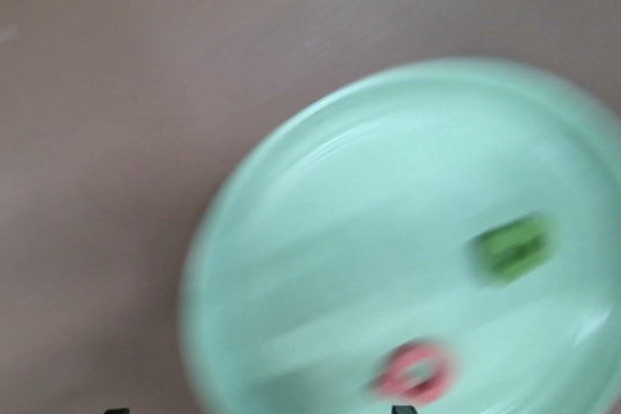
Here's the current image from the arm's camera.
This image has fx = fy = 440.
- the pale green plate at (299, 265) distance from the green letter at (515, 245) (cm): 9.8
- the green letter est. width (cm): 3.2
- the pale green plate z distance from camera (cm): 19.8
